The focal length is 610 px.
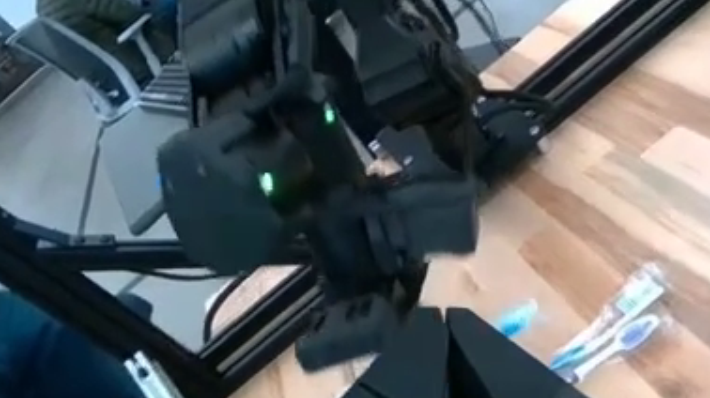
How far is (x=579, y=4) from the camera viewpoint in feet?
2.355

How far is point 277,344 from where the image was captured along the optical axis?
0.617 m

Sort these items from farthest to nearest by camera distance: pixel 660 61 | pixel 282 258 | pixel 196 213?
1. pixel 660 61
2. pixel 282 258
3. pixel 196 213

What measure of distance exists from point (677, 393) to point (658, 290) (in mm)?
75

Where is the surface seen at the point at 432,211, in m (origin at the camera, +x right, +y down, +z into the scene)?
(0.048, 0.008, 0.368)

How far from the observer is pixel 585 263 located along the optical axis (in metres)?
0.466

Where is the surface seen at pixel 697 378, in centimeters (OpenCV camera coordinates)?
(21.1, 11.0, 35.8)

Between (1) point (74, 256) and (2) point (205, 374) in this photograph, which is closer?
(1) point (74, 256)

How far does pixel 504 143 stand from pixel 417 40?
0.147 metres

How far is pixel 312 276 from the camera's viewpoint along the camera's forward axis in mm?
639

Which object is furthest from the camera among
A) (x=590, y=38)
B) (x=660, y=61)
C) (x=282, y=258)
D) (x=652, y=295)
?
(x=590, y=38)

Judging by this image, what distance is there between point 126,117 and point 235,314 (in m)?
0.797

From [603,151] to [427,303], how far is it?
20.9cm

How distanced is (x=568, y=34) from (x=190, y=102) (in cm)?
48.0

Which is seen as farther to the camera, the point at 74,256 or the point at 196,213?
the point at 74,256

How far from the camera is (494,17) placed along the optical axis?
264.0 centimetres

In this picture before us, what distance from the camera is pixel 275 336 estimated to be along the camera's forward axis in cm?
61.6

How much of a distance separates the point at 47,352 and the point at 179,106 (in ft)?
1.541

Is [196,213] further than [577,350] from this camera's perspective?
No

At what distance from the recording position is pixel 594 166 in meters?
0.532

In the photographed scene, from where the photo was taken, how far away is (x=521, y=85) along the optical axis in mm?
646

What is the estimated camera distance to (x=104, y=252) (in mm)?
523

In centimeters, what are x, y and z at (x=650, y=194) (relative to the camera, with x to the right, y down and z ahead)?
(23.6, -0.4, 47.4)
